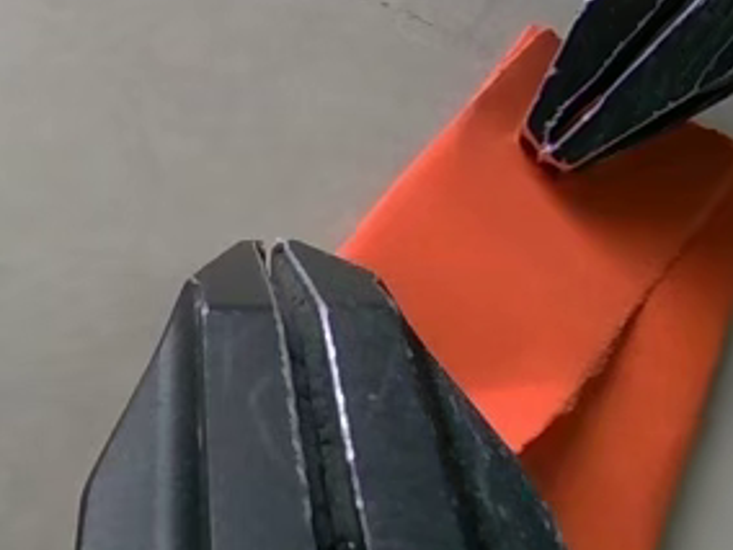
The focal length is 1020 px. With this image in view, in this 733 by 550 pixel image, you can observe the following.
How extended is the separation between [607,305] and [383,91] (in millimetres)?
40

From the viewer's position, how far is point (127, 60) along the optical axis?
0.418 ft

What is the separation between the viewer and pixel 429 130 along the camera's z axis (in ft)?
0.448

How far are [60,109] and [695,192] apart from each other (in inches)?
3.36

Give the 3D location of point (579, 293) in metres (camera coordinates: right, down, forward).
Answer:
(0.024, 0.002, 0.125)

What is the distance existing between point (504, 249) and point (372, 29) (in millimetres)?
40

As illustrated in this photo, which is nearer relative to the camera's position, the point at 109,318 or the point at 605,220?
the point at 109,318

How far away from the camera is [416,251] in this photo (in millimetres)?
122

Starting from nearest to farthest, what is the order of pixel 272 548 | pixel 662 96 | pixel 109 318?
pixel 272 548
pixel 109 318
pixel 662 96

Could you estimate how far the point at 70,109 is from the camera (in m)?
0.119

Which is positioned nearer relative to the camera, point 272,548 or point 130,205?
point 272,548

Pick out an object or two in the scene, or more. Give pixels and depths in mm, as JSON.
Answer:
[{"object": "paper", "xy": [579, 339], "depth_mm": 121}]

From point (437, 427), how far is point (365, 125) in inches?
2.72

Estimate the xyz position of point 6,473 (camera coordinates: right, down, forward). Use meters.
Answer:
(-0.033, 0.019, 0.092)

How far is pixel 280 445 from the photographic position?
6.5 cm

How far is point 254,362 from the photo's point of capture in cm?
7.0

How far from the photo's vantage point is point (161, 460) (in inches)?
2.55

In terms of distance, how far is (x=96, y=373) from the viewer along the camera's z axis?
10.1 centimetres
